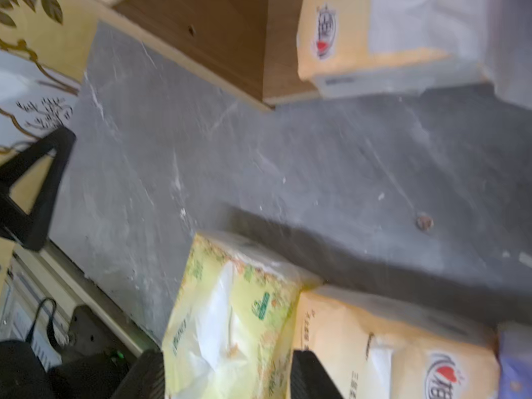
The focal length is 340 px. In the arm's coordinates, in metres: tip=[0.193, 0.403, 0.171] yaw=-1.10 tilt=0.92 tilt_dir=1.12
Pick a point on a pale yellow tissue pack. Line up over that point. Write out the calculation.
Pale yellow tissue pack: pixel (226, 348)
Where the gripper would land: (355, 318)
Offset right in the image ≈ -0.087 m
Offset up in the image ≈ -0.026 m
Image right, in the arm's axes = (cos(yaw), sin(yaw)) = (cos(-1.10), sin(-1.10)) = (0.454, -0.891)
Image up, in the arm's axes = (-sin(yaw), cos(yaw)) = (0.891, 0.454)
Move = offset right × image right + offset up × image up = -0.087 × (0.454, -0.891) + (-0.026) × (0.891, 0.454) = (-0.063, 0.066) m
Target = tip + move = (0.193, 0.403) + (-0.063, 0.066) = (0.130, 0.469) m
Distance to move = √((-0.063)² + 0.066²) = 0.091 m
Already lined up (within 0.02 m)? 0.091 ≥ 0.02, so no
